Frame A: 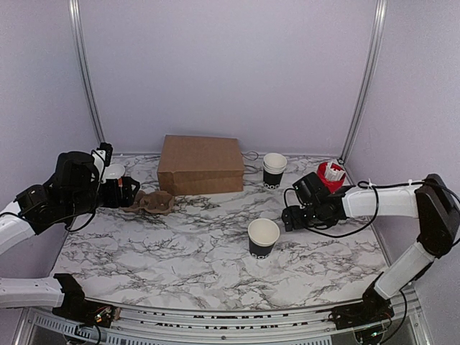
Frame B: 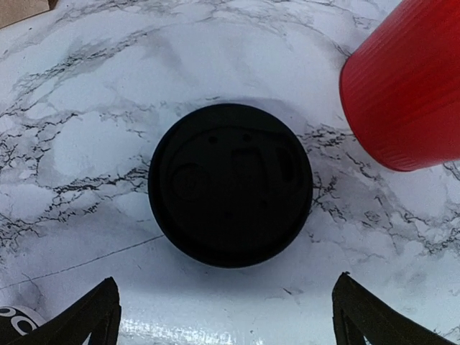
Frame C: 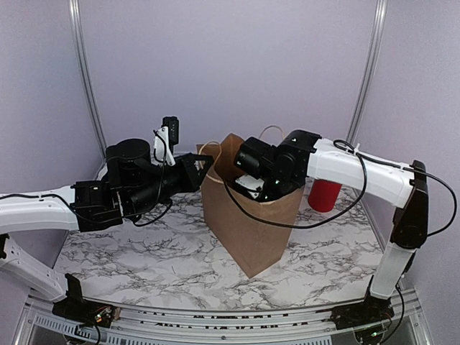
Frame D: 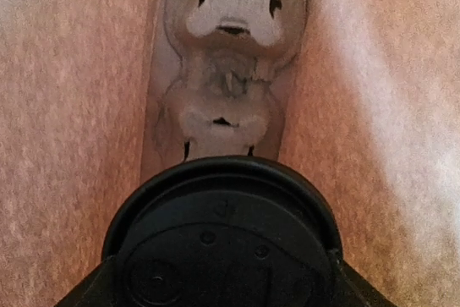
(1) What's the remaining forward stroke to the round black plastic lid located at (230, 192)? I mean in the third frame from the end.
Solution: 0.037 meters.
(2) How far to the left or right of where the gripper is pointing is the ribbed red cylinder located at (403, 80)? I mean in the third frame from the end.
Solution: Right 0.090 meters.
